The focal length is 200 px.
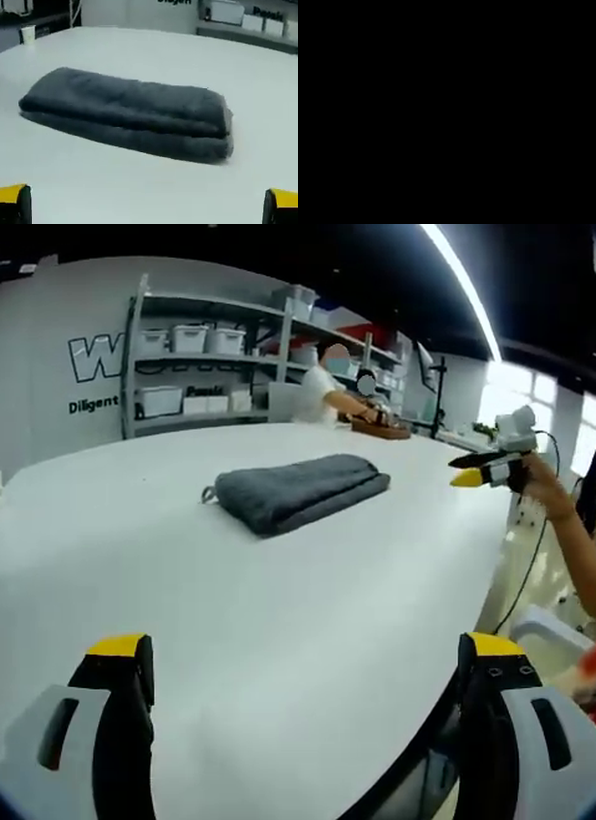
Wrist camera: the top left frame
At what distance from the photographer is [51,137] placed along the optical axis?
29.6 centimetres

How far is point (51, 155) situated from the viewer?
10.34 inches

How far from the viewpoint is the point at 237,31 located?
194.8 centimetres

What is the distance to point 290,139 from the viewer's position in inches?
12.07

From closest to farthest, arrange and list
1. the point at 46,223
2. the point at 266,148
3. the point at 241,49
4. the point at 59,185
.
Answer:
the point at 46,223 < the point at 59,185 < the point at 266,148 < the point at 241,49

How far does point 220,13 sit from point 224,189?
7.395ft

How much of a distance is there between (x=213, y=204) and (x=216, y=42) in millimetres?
899

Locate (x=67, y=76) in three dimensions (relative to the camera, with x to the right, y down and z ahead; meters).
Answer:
(-0.165, -0.071, 0.385)

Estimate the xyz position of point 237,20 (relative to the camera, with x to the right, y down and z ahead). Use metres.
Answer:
(1.020, -1.011, 2.004)

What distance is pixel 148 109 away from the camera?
0.32 m

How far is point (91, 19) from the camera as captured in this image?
2680mm

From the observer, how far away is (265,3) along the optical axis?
2056 millimetres

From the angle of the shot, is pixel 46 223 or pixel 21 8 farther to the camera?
pixel 21 8

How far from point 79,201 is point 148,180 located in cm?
8.5

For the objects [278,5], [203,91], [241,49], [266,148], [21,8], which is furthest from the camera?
[21,8]

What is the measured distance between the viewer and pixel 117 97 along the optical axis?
0.34 m

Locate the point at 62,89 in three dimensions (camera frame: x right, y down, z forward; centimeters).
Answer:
(-16.0, -4.0, 35.2)

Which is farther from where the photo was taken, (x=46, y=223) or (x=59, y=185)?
(x=59, y=185)

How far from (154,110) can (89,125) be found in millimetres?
103

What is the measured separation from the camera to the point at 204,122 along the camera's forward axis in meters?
0.29

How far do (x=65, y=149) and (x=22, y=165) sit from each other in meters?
0.07

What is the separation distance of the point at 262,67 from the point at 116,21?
2.46 meters

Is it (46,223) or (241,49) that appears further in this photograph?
(241,49)
